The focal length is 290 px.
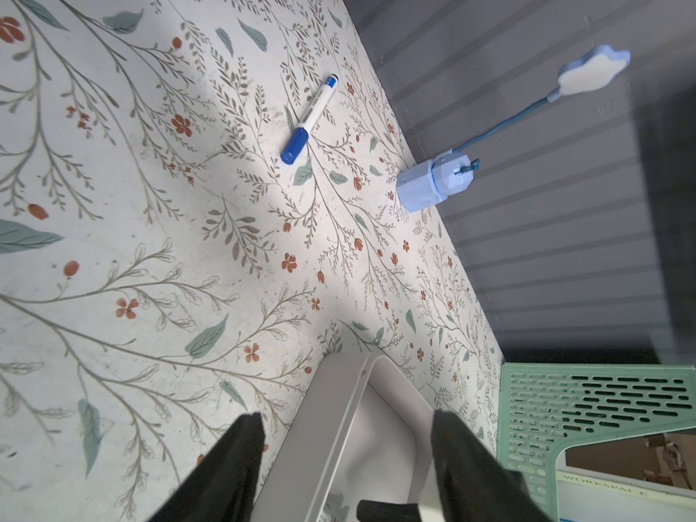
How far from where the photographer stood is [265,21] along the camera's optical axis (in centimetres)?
29.7

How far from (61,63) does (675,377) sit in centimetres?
77.8

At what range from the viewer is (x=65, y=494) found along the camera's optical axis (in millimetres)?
139

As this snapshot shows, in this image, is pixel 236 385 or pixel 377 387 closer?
pixel 236 385

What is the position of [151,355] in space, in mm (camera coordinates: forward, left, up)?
(175, 119, -53)

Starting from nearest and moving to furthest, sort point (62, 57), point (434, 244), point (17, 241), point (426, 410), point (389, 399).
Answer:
point (17, 241) → point (62, 57) → point (426, 410) → point (389, 399) → point (434, 244)

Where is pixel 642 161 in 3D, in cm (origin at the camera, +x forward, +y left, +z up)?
(40.5, -39.7, 12.5)

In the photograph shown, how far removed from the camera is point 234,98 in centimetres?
25.3

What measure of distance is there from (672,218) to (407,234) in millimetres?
371

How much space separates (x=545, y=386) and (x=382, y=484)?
422mm

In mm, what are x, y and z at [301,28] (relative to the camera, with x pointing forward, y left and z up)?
(337, 54, 249)

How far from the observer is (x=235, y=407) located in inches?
8.14

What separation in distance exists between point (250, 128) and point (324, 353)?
203 mm

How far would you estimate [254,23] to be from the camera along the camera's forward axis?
28.5 centimetres

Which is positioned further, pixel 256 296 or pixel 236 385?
pixel 256 296

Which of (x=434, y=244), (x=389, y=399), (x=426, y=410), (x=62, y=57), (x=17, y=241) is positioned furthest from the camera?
(x=434, y=244)

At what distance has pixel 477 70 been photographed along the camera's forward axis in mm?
430

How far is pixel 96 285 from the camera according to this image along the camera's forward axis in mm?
163

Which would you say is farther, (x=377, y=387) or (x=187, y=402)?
(x=377, y=387)

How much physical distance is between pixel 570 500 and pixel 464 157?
0.52 meters

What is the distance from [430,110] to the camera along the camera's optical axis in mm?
485

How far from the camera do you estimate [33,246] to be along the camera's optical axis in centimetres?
14.6

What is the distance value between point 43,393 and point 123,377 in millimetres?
32
